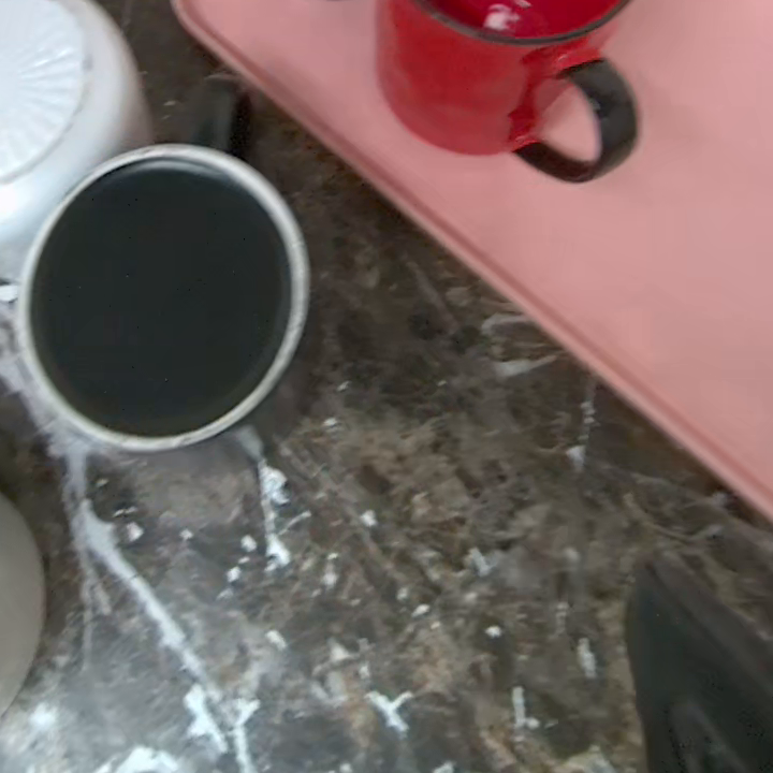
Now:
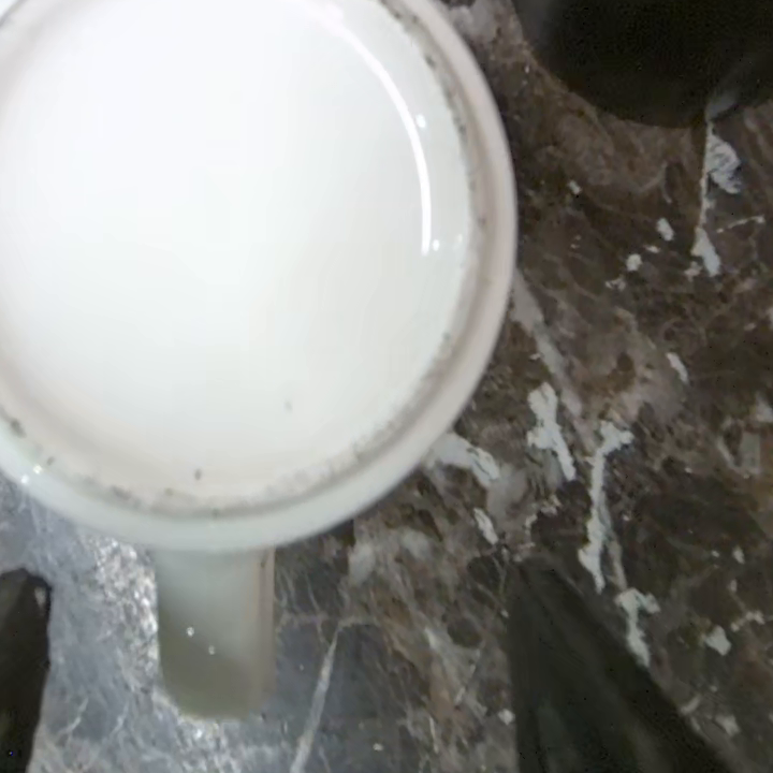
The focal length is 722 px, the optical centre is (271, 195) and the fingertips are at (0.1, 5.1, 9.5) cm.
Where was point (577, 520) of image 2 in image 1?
out of view
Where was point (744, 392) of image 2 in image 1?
[322, 642]
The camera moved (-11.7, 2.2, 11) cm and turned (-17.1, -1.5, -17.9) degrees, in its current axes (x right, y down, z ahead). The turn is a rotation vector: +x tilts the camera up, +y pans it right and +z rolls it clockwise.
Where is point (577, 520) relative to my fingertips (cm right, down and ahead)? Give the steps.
Same point in image 1: out of view, so can't triangulate
Depth by eye ≈ 16.3 cm
Right of the camera ≈ 6.9 cm
Down from the camera ≈ 6.9 cm
Offset = (right, down, depth) − fingertips = (6.9, 6.9, 16.3) − (0.1, 5.1, 9.5) = (6.8, 1.8, 6.8) cm
Would closing now pinch that exact spot? no
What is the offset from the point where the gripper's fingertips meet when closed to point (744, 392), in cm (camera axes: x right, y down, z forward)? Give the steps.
Same point in image 1: (322, 642)
Lens distortion: small
With the camera's turn undone = (322, 642) rotated by (17.1, 1.5, 17.9) degrees = (241, 384)
Disparity in x = 241 − 744 = -503 px
Pixels from centre = 241 − 271 = -30 px
Depth = (focal length × move right − pixels from centre × move ahead) ÷ disparity = (722 × (-11.7) − (-30) × 11) ÷ (-503) = (-8447.4 − (-330)) ÷ (-503) = -8117.4 ÷ (-503) = 16.1 cm
Right of the camera ≈ 10.6 cm
Down from the camera ≈ 4.1 cm
Offset = (right, down, depth) − fingertips = (10.6, 4.1, 16.1) − (0.1, 5.1, 9.5) = (10.5, -1.0, 6.6) cm
Would closing now pinch that exact spot? no
